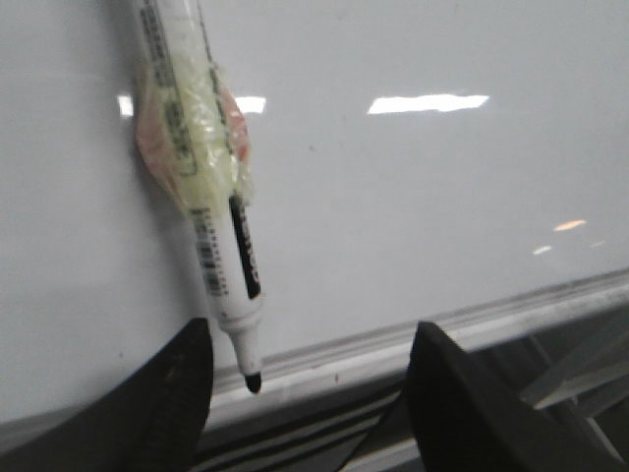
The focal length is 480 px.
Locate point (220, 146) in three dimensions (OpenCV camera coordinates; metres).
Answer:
(-0.023, -0.017, 0.117)

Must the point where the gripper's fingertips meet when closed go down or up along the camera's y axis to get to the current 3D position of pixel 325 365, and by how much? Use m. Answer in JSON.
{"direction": "down", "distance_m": 0.024}

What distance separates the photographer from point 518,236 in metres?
0.220

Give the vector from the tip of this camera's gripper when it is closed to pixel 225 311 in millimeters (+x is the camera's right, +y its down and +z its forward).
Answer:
(-23, -8, 11)

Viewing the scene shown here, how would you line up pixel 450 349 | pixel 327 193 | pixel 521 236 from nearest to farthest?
pixel 450 349 < pixel 327 193 < pixel 521 236

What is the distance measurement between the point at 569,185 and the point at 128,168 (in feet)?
0.630

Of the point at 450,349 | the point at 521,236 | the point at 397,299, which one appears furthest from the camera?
the point at 521,236

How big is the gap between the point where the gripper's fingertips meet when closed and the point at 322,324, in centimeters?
6.9

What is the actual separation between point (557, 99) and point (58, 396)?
221 mm

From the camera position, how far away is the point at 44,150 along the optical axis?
13.3cm

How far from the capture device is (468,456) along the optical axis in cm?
8.0

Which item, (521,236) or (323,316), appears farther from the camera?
(521,236)

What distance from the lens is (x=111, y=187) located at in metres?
0.143

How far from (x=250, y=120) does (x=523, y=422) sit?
115 mm

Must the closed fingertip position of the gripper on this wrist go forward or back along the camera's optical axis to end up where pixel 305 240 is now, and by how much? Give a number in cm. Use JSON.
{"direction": "forward", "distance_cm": 5.8}

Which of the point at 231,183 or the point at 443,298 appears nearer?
the point at 231,183

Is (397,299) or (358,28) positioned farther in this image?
(397,299)

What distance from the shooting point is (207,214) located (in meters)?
0.118

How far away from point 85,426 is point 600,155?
0.240 metres

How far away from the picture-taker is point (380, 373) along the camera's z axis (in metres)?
0.195

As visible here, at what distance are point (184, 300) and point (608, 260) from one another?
215 millimetres

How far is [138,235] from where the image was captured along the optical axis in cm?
14.9

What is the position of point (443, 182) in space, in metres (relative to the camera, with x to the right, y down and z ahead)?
(0.052, -0.014, 0.195)

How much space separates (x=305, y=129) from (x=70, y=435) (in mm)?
118

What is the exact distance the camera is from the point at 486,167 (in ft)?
0.666

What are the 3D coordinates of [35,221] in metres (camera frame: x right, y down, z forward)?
(-0.078, 0.002, 0.136)

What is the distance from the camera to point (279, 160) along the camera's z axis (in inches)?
6.42
